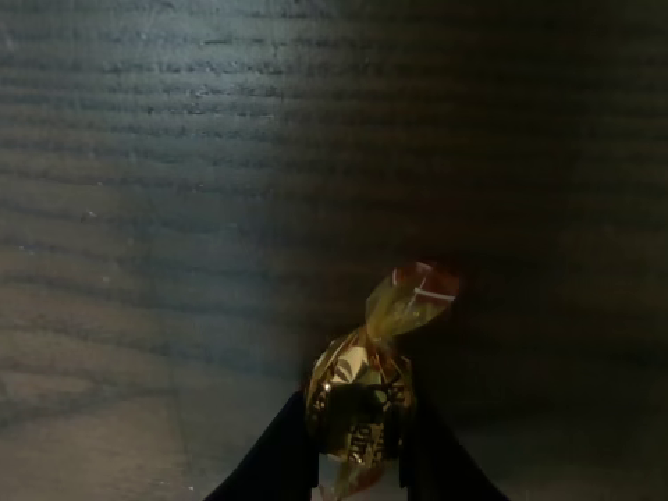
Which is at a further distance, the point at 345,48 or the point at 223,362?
the point at 223,362

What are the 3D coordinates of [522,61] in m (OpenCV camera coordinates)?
(0.029, -0.029, 0.067)

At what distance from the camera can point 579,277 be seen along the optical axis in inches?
3.08

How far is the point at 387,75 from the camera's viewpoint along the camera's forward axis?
0.231 feet

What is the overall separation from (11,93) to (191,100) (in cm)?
3.0

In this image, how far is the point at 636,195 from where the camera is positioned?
72 millimetres

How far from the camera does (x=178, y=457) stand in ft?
0.342

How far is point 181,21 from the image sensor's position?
0.235 feet

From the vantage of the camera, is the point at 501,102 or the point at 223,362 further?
the point at 223,362

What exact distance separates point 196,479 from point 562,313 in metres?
0.088

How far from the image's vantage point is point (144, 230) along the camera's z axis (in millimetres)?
85

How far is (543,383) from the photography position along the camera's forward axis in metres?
0.087

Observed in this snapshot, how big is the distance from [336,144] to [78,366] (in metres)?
0.071

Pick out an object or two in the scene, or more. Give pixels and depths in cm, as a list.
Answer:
- gold-wrapped candy (368, 376): 7.9 cm

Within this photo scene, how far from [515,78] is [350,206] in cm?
3.3

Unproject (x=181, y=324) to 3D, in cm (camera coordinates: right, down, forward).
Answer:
(-3.0, 1.5, 9.1)

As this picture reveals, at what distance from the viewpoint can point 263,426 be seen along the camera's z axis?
0.098m
